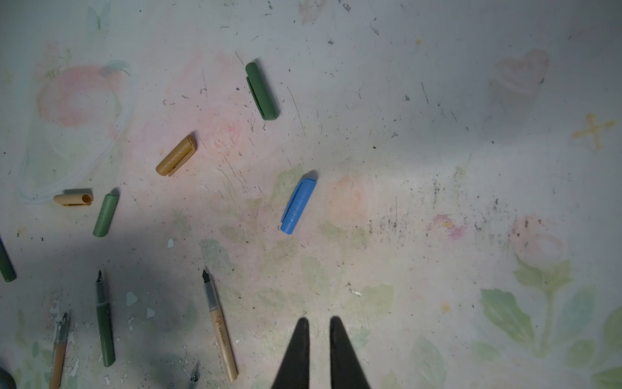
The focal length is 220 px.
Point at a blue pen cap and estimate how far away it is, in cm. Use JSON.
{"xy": [299, 206], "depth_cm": 21.8}
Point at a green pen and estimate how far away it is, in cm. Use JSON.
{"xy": [104, 323], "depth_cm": 29.2}
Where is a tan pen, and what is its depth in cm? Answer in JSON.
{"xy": [220, 326], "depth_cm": 25.0}
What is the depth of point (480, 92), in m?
0.187
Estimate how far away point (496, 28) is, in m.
0.182
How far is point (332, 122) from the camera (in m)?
0.217
